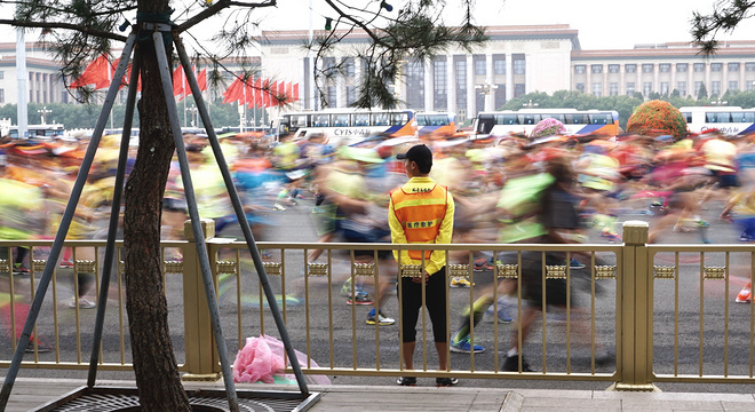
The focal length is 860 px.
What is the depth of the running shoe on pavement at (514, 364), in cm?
621.9
